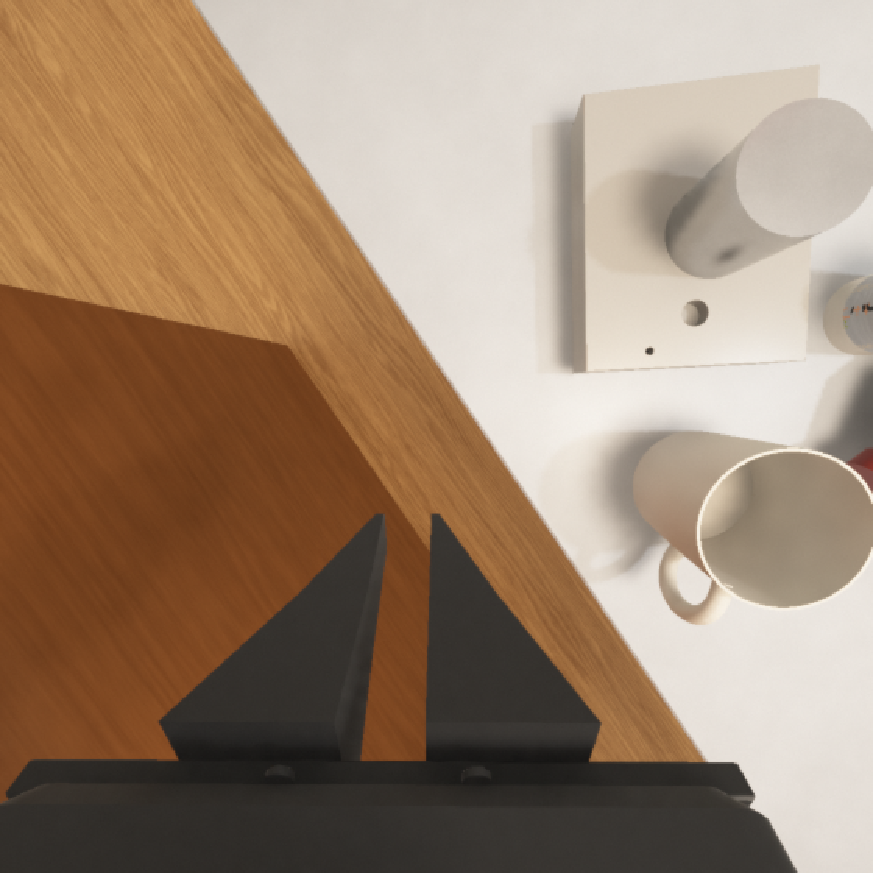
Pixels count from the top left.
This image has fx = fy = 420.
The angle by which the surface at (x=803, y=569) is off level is 90°.
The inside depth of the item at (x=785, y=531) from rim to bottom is 8.5 cm.
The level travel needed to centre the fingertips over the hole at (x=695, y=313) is 17.1 cm.
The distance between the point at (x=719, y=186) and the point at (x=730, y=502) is 19.2 cm.
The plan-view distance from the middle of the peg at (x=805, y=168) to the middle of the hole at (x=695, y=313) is 4.4 cm.
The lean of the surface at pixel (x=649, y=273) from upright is 90°.
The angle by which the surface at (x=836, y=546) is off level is 90°.
